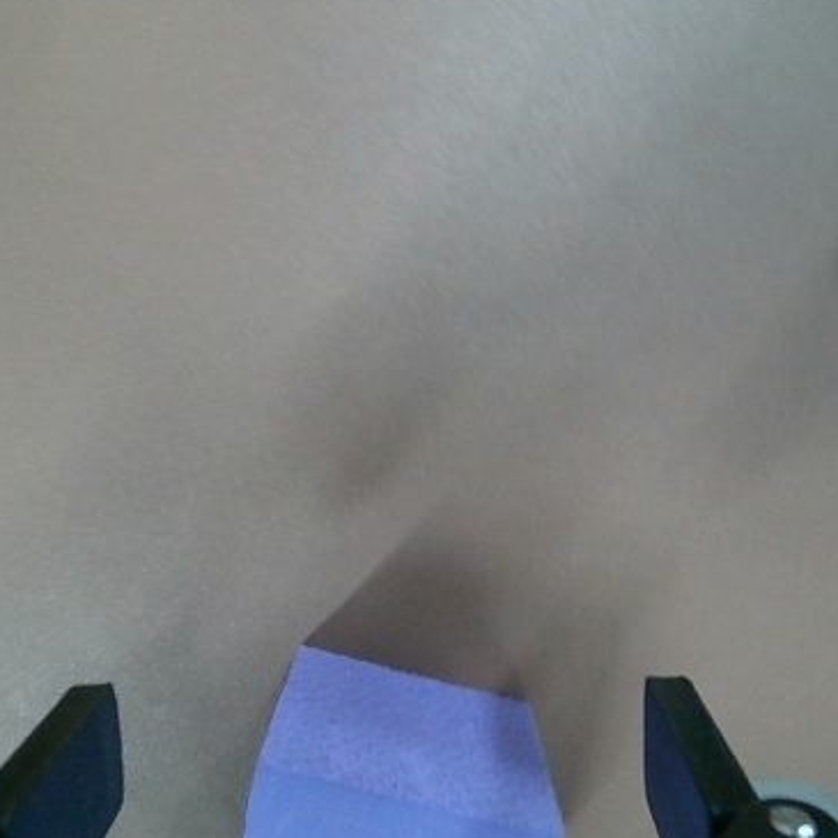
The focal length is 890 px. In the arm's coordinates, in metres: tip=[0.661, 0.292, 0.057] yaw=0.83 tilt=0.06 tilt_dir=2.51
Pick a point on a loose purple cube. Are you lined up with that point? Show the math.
Loose purple cube: at (396, 818)
Where the gripper would land: (398, 599)
Gap right in the image ≈ 0.001 m
Gap up in the image ≈ -0.025 m
Image right, in the arm's axes = (cos(yaw), sin(yaw)) = (cos(0.83), sin(0.83)) = (0.675, 0.738)
Image up, in the arm's axes = (-sin(yaw), cos(yaw)) = (-0.738, 0.675)
Move = gap right × image right + gap up × image up = 0.001 × (0.675, 0.738) + (-0.025) × (-0.738, 0.675) = (0.019, -0.016) m
New position = tip + move = (0.661, 0.292) + (0.019, -0.016) = (0.680, 0.276) m
Length of the move = √(0.019² + (-0.016)²) = 0.025 m
Lined up (within 0.02 m)? 0.025 ≥ 0.02, so no
